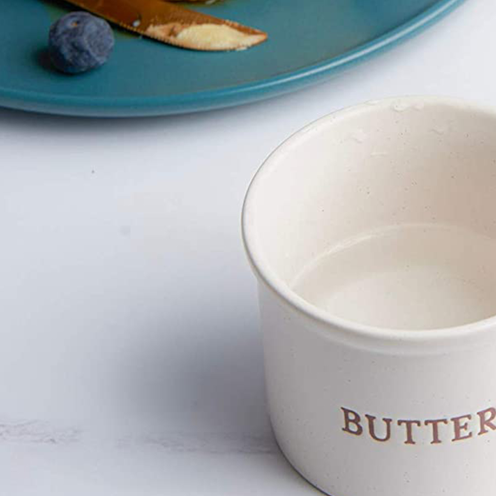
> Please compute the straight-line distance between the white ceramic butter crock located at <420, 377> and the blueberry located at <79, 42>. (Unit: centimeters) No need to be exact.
21 cm
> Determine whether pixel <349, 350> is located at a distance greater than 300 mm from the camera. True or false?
True
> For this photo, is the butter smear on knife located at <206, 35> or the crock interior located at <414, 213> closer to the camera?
The crock interior
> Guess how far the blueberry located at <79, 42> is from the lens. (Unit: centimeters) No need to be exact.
66 cm
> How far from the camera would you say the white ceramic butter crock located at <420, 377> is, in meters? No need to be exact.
0.51 m
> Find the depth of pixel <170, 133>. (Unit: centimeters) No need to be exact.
67 cm
